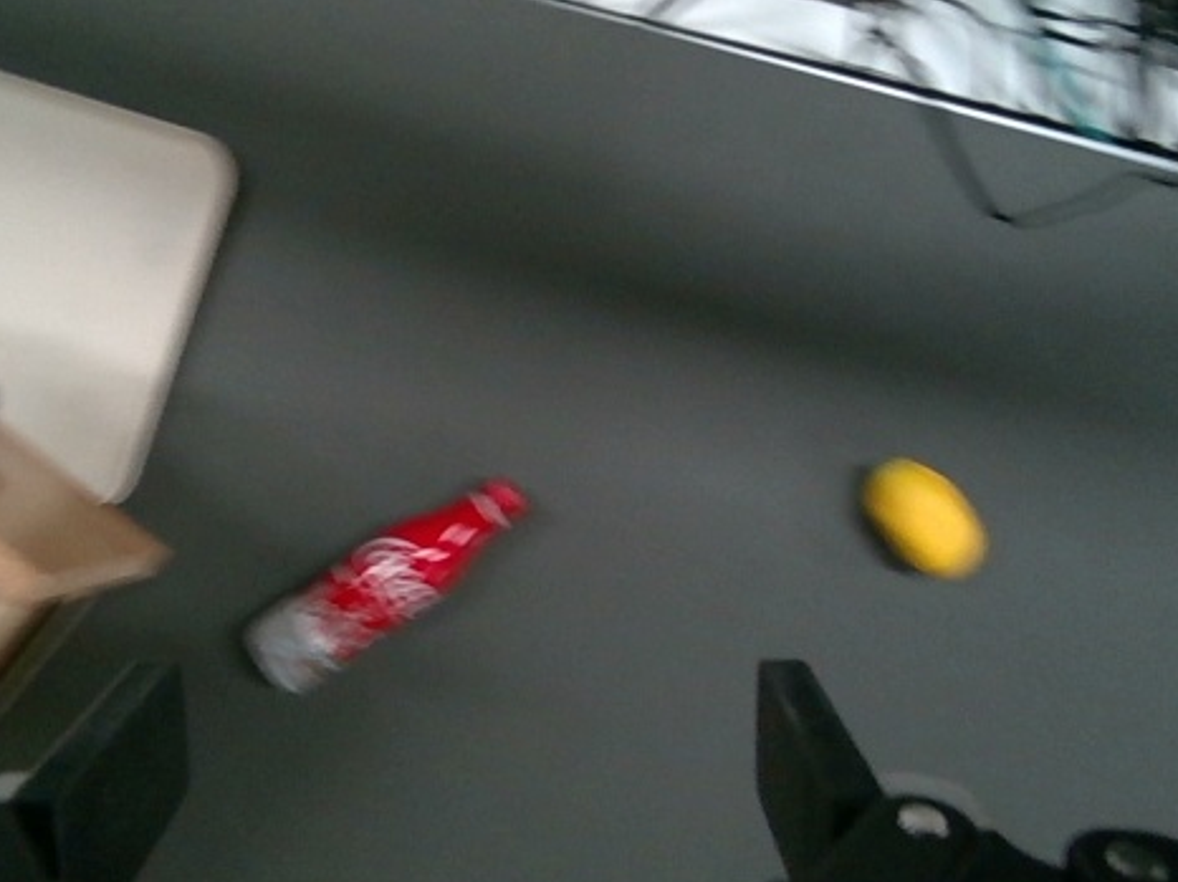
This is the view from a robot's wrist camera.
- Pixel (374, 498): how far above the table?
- approx. 0.0in
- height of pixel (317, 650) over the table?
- approx. 1.9in
